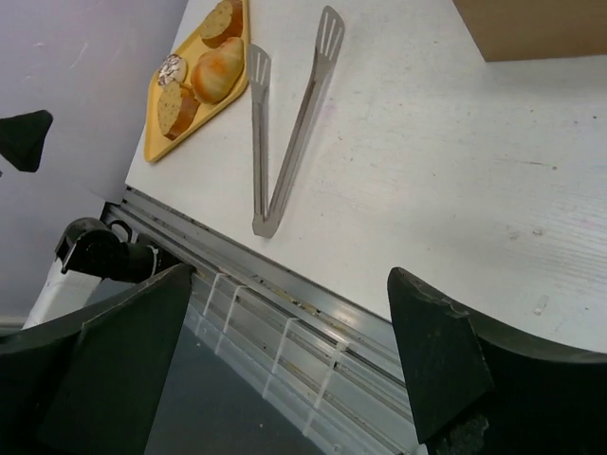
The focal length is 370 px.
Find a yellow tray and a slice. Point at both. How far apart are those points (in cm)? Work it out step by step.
Yellow tray: pixel (193, 47), depth ≈ 70.0 cm
Slice: pixel (177, 104), depth ≈ 64.3 cm
Offset across the image ≈ 12.9 cm
Depth offset = 70.0 - 64.3 = 5.7 cm
Straight-line distance = √(offset across the image² + depth offset²) = √(12.9² + 5.7²) = 14.1 cm
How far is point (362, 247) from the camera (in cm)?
36.0
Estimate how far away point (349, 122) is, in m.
0.406
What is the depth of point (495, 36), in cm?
28.2
